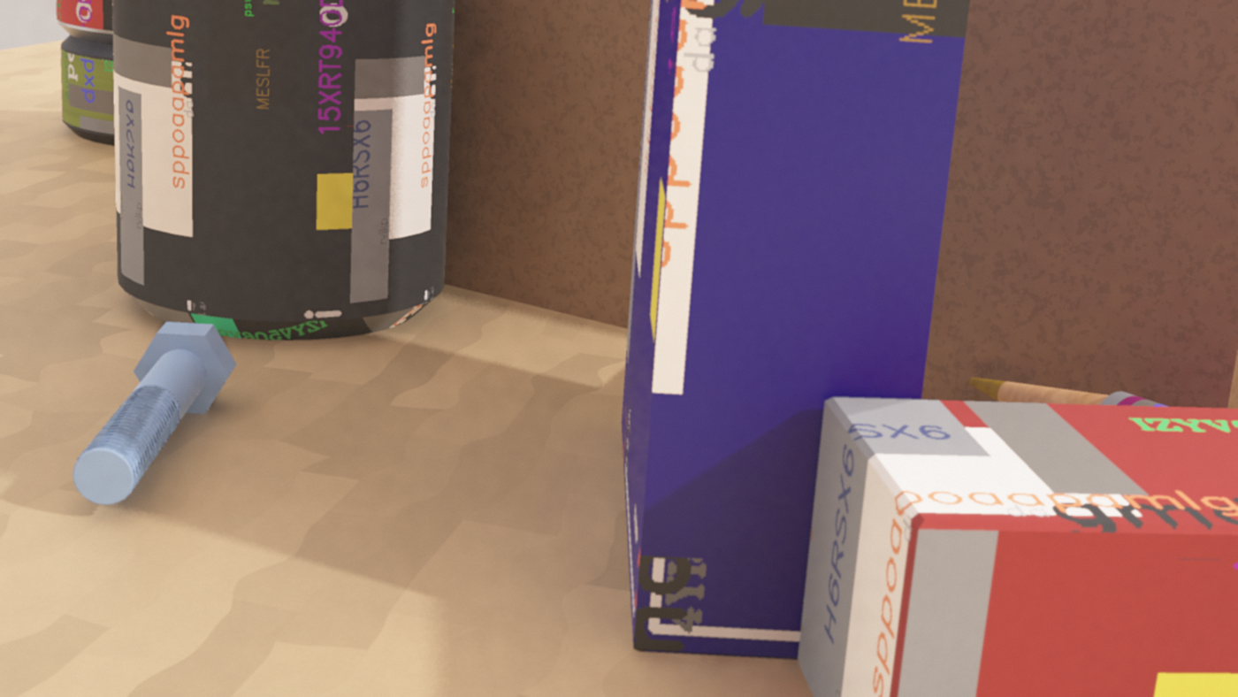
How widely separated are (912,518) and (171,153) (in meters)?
0.224

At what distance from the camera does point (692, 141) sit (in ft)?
0.710

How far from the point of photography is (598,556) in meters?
0.269

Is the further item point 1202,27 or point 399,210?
point 399,210

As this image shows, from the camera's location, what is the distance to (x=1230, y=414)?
0.750ft

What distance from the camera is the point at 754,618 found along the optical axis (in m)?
0.235

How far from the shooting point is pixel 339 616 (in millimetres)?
242

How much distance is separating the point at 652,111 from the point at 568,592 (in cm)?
8.0

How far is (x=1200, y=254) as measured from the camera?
0.322 metres

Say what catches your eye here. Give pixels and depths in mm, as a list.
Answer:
- bolt (154, 409): 287 mm

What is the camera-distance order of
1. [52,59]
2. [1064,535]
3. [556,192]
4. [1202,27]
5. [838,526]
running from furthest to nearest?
1. [52,59]
2. [556,192]
3. [1202,27]
4. [838,526]
5. [1064,535]

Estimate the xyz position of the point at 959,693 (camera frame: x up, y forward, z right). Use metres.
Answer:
(-0.039, 0.189, 0.038)

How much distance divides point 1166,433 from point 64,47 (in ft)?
1.545

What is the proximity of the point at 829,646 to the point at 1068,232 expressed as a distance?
14.6 centimetres

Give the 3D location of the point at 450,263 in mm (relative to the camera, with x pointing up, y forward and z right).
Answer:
(22, 428, -43)

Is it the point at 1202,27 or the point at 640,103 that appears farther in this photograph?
the point at 640,103

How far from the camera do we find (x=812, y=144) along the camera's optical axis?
0.217 meters

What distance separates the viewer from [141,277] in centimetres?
37.3
